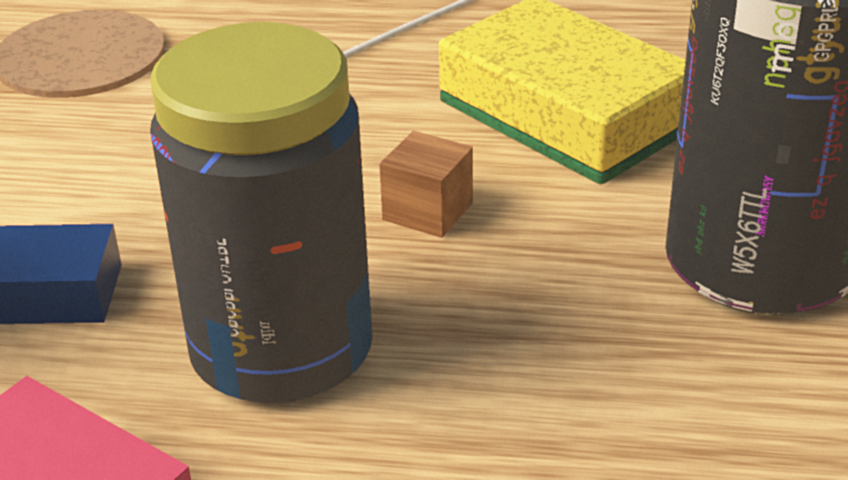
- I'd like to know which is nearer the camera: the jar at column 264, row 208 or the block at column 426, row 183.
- the jar
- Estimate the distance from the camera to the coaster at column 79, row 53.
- 67.8 centimeters
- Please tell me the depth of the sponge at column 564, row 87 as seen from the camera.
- 58.2 centimeters
